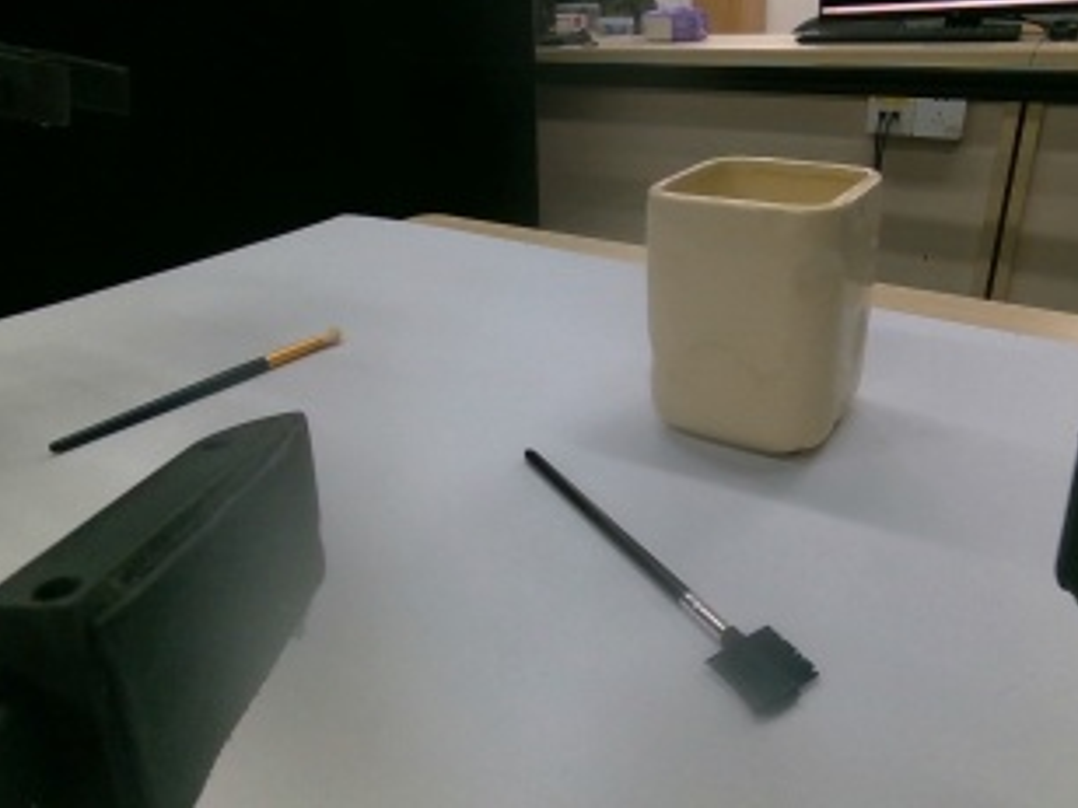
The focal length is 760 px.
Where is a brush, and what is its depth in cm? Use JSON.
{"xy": [761, 662], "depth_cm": 22.6}
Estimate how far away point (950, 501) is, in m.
0.297
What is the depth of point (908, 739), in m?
0.205
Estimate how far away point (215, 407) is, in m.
0.390
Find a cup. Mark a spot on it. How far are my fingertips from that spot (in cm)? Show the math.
Where the fingertips would meet: pixel (678, 443), depth ≈ 11.2 cm
Cup: pixel (761, 222), depth ≈ 27.8 cm
Ahead = object depth − fingertip depth = 27.8 − 11.2 = 16.6 cm
Right of the fingertips ≈ 4.4 cm
Down from the fingertips ≈ -6.9 cm
Distance = √(ahead² + right² + down²) = √(16.6² + 4.4² + (-6.9)²) = 18.5 cm
